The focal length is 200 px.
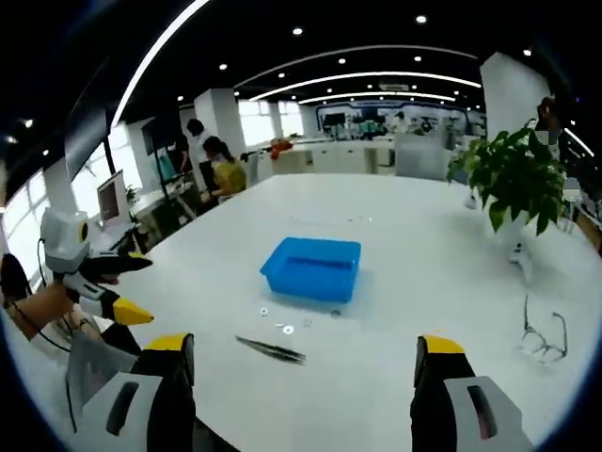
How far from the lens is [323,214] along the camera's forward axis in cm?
63.9

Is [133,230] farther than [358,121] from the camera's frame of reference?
No

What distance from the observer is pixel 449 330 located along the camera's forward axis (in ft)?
0.743

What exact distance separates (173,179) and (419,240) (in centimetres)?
194.1

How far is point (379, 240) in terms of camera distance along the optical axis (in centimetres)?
46.4

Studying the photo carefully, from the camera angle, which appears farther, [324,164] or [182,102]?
[182,102]

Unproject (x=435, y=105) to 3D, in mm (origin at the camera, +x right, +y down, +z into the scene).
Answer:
(3651, -3750, 3634)

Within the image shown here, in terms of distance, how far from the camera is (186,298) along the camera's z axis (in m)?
0.376

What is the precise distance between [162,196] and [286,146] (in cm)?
213.1

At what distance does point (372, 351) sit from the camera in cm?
23.6

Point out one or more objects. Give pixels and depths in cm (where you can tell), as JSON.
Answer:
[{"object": "potted plant", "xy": [514, 174]}, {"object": "blue container", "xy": [313, 266], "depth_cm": 41.5}]

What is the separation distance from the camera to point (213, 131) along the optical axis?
3280mm

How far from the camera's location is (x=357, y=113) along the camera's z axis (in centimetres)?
475.2

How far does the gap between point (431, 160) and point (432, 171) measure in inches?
3.76

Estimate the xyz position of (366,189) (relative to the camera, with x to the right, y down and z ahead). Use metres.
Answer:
(0.266, -0.217, 0.792)

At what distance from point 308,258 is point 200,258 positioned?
315mm

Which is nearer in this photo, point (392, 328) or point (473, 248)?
point (392, 328)

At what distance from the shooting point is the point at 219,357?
254 millimetres
